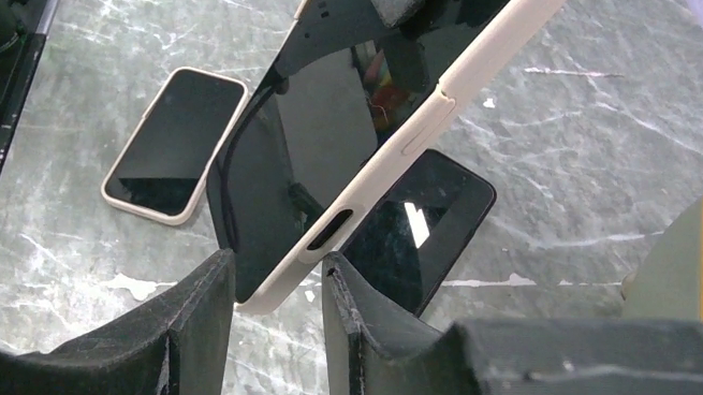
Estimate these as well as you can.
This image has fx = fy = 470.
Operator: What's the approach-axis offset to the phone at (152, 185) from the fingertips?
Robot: About 16.9 cm.
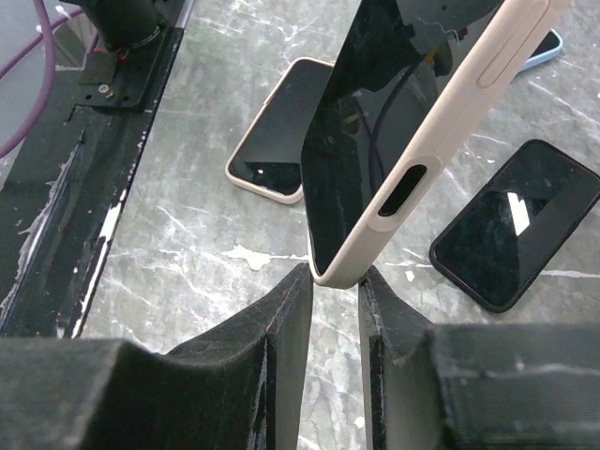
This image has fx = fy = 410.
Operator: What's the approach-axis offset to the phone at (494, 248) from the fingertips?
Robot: About 10.7 cm.
